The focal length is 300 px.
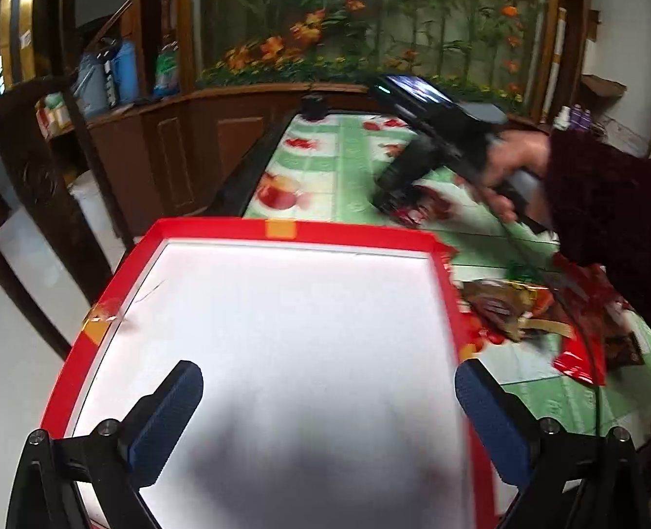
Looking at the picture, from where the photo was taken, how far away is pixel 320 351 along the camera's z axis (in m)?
0.20

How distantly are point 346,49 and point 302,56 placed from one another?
202 mm

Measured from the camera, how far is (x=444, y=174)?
1.552 ft

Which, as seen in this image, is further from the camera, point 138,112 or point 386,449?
point 138,112

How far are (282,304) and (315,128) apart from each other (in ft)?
1.83

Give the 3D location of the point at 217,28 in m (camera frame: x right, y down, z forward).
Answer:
(-0.505, -1.111, 1.019)

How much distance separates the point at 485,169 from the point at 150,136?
1.41 meters

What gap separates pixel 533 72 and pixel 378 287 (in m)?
1.73

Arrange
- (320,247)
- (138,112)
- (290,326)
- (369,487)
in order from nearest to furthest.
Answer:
(369,487)
(290,326)
(320,247)
(138,112)

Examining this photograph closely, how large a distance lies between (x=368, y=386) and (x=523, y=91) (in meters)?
1.76

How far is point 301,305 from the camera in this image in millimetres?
236

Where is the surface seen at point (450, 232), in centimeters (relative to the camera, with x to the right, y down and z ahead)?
(15.0, -4.0, 33.9)

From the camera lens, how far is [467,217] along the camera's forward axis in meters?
0.37

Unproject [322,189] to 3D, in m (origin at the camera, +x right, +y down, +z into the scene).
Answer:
(-0.005, -0.108, 0.423)

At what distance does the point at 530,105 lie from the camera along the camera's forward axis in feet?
3.90

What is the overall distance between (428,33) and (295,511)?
1.63 metres

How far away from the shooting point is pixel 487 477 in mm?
124

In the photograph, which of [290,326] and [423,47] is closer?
[290,326]

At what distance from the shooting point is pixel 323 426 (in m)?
0.16

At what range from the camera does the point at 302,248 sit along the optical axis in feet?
0.93

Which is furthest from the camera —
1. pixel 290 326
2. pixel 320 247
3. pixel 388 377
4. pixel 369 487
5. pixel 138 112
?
pixel 138 112

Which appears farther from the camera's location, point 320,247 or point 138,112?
point 138,112

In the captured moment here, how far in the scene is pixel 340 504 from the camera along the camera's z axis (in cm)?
12.4
